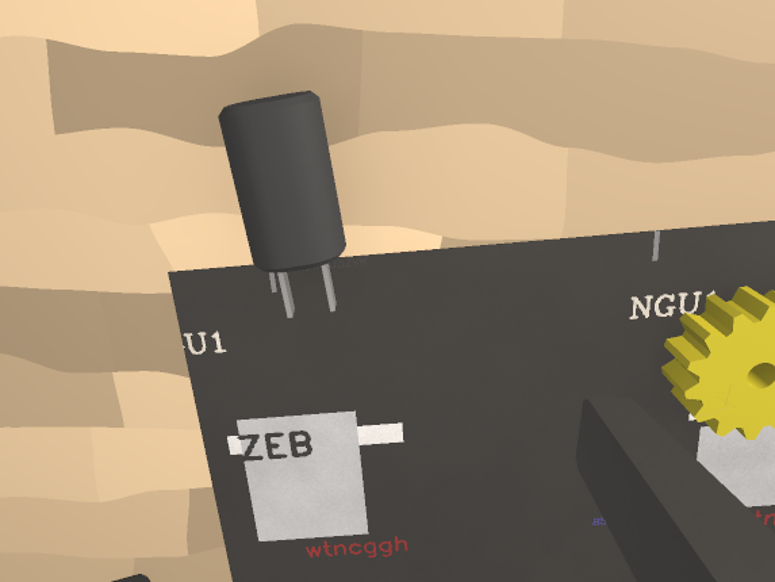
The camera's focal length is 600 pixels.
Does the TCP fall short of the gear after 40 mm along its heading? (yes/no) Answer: yes
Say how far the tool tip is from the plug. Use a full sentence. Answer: The Euclidean distance from the gripper fingertips to the plug is 80 mm.
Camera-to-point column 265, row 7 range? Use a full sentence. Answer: In this image, the depth of point column 265, row 7 is roughly 162 mm.
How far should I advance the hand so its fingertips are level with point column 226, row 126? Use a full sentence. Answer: Counting only the direction the gripper points, point column 226, row 126 is ahead of the jaw tips by 81 mm.
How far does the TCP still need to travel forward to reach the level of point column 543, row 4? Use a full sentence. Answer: The remaining forward travel before the fingers are even with point column 543, row 4 is 101 mm.
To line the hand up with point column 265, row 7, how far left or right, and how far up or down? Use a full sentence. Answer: The gripper is lined up with point column 265, row 7 once it moves 13 mm left and 63 mm up.
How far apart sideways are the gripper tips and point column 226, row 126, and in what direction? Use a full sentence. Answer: The horizontal offset in the image from the tool tip to point column 226, row 126 is 22 mm left.
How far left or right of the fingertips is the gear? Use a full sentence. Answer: With respect to the gripper tips, the lateral displacement of the gear is 123 mm right.
